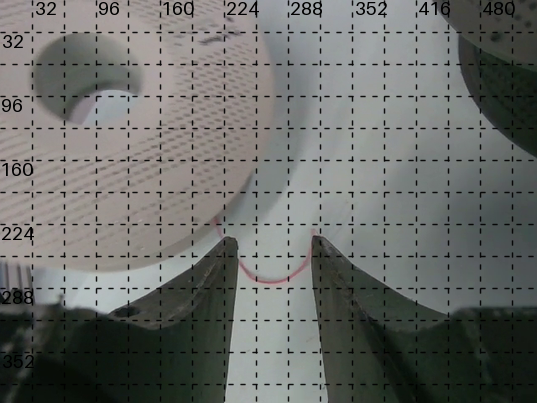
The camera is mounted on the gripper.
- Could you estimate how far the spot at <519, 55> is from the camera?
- 10.2 cm.
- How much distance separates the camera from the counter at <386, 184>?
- 18.8 cm.
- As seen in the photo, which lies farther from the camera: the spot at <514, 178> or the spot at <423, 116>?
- The spot at <423, 116>.
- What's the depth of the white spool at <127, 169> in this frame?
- 18.0 cm.
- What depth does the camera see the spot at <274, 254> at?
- 22.0 cm.
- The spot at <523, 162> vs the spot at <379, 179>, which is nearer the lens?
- The spot at <523, 162>.
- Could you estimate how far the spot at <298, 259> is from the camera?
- 20.7 cm.
